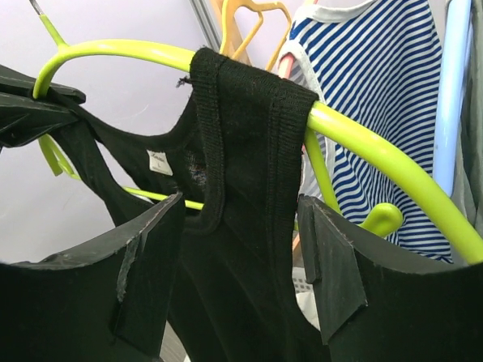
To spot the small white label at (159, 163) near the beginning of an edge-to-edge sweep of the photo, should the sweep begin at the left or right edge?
left
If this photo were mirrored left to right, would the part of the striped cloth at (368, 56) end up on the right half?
no
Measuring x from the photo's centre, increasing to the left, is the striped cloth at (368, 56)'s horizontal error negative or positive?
negative
